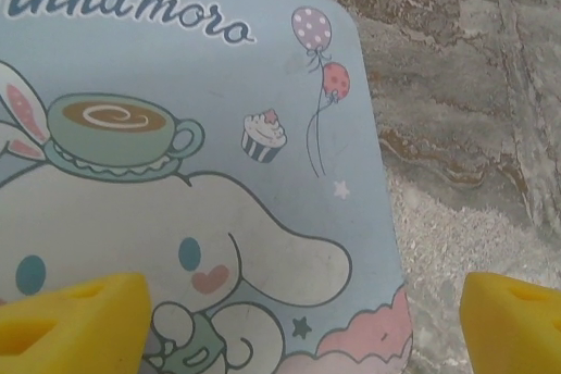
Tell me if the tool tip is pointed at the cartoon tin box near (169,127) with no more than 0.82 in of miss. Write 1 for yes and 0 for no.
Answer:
0
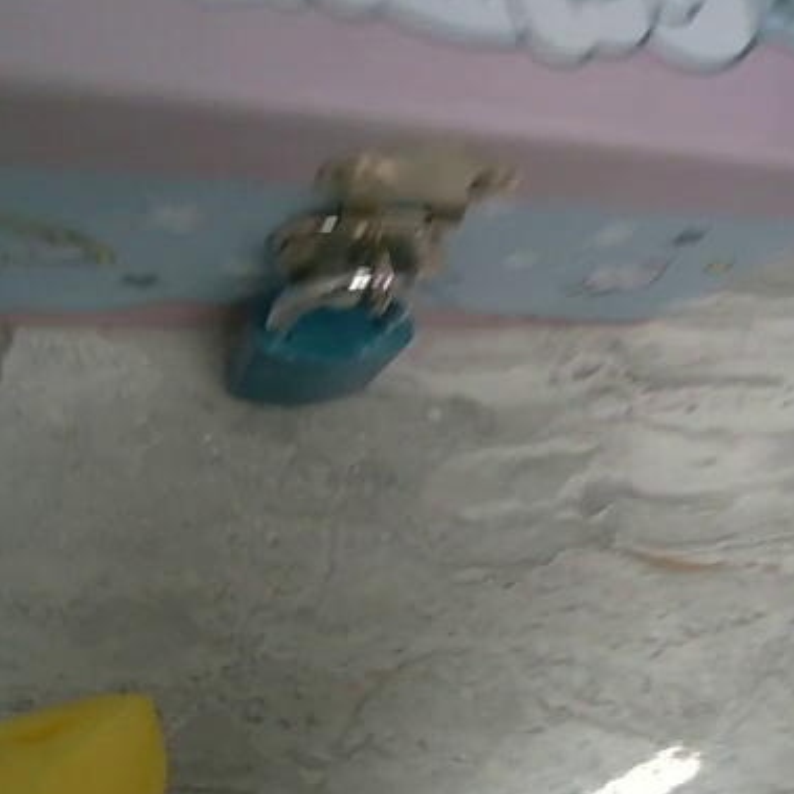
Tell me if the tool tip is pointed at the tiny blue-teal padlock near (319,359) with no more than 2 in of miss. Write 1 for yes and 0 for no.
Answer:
1
